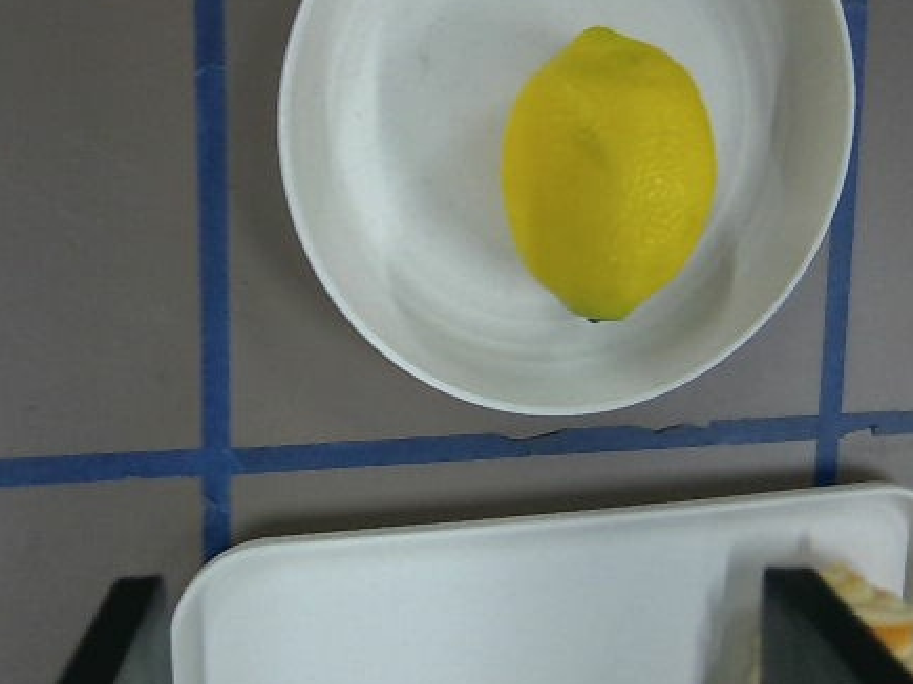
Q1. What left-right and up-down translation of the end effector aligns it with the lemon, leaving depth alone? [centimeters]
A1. 5.2 cm to the right; 7.4 cm up

